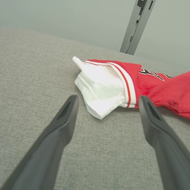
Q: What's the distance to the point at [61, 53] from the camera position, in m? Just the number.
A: 0.336
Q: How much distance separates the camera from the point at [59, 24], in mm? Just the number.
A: 676
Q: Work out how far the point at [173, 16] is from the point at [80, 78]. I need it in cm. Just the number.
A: 63.1
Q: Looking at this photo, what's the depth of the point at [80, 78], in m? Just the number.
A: 0.234
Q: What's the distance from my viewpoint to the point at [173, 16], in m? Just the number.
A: 0.627
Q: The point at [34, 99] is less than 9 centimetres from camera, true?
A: No
